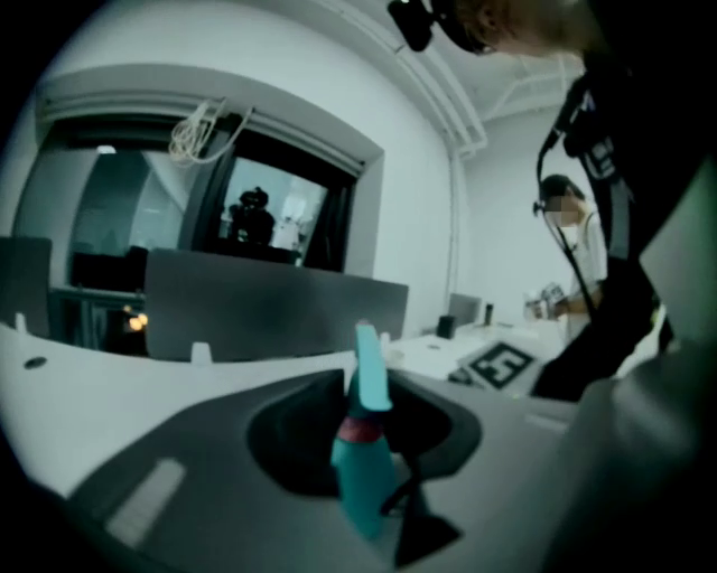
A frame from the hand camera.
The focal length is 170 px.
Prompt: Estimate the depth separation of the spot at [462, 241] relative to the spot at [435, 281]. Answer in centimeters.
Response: 20.4 cm

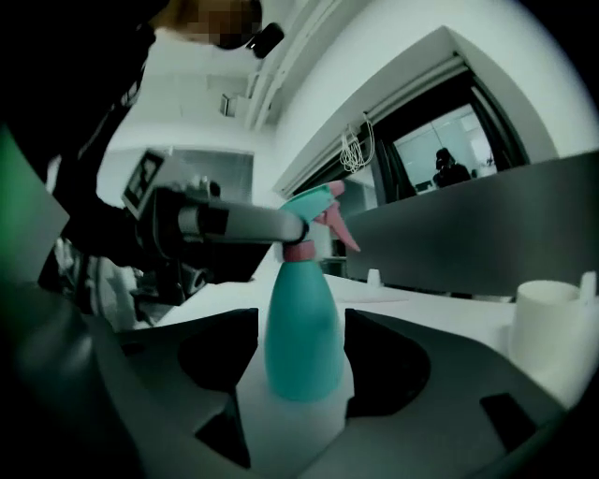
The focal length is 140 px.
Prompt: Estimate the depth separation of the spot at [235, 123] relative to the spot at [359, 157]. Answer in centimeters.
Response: 77.9 cm

